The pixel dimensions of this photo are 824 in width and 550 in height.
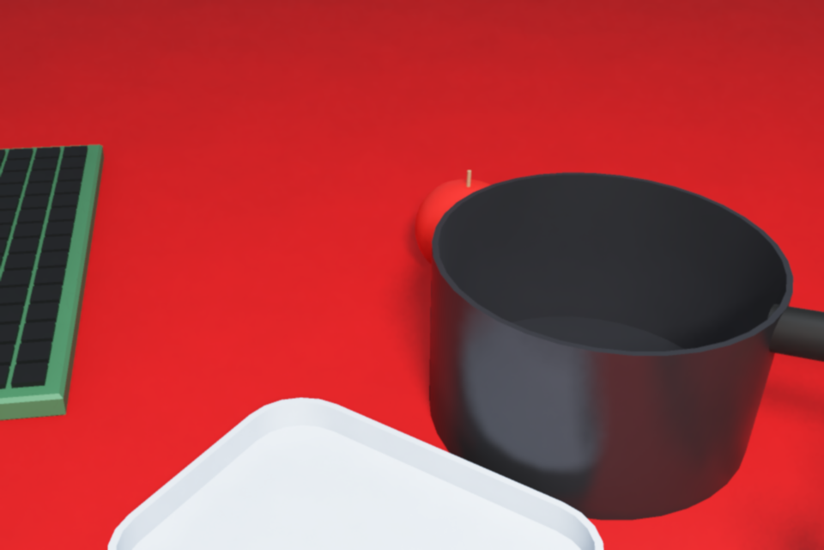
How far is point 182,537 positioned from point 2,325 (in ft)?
0.607

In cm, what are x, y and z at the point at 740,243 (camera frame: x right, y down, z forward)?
(16.8, -1.6, 54.5)

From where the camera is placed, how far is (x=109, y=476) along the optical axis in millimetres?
503

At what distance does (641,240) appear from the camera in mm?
590

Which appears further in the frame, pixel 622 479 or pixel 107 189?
pixel 107 189

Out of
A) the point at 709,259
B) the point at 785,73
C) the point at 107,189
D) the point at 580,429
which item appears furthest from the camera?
the point at 785,73

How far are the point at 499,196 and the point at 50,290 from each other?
261 mm

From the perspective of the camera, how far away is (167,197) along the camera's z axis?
0.744 meters

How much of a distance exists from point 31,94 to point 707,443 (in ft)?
2.143

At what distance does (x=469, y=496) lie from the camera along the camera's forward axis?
19.48 inches

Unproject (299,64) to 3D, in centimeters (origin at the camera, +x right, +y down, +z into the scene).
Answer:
(-10.2, -19.3, 97.2)

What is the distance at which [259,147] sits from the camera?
81.8cm

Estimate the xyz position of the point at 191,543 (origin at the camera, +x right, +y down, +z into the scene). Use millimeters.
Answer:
(-96, 117, 464)

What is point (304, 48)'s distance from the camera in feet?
3.303

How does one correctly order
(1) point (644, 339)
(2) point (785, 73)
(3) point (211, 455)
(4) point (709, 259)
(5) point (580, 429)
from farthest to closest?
(2) point (785, 73) > (1) point (644, 339) > (4) point (709, 259) > (3) point (211, 455) > (5) point (580, 429)

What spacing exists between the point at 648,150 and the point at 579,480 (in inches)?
16.51

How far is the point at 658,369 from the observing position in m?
0.441

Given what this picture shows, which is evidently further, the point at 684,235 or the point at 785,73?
the point at 785,73

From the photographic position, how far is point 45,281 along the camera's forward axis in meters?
0.615

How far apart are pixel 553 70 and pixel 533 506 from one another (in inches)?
22.93

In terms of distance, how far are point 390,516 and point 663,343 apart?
20.8 cm

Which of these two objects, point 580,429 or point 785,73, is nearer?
point 580,429

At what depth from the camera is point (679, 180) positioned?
79.1 centimetres
